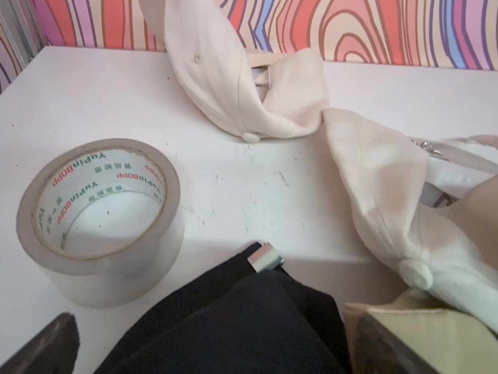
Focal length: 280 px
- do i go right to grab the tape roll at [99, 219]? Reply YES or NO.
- NO.
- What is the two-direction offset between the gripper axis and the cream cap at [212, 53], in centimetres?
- Right: 0.1 centimetres, then up: 6.6 centimetres.
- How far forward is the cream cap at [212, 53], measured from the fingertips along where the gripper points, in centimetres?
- 15.6 centimetres.
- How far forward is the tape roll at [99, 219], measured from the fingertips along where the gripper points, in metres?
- 0.113 metres.
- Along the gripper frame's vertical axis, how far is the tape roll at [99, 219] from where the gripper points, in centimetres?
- Down: 4.0 centimetres.
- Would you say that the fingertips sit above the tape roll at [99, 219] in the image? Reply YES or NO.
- NO.
